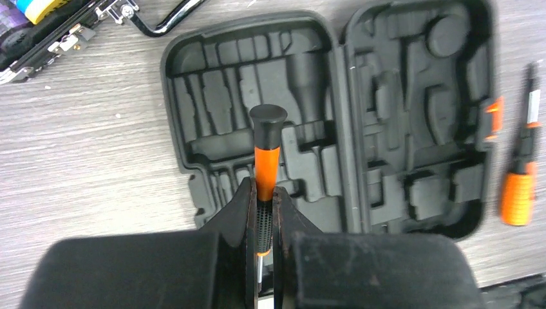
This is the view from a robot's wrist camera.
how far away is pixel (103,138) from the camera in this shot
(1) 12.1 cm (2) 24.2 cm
2
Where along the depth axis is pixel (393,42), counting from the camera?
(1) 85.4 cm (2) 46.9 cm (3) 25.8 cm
3
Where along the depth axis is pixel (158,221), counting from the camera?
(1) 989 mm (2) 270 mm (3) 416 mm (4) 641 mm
2
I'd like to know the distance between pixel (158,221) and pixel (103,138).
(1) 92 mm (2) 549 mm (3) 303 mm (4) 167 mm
1
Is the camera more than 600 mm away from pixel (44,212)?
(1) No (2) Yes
1
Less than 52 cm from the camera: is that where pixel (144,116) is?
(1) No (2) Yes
2
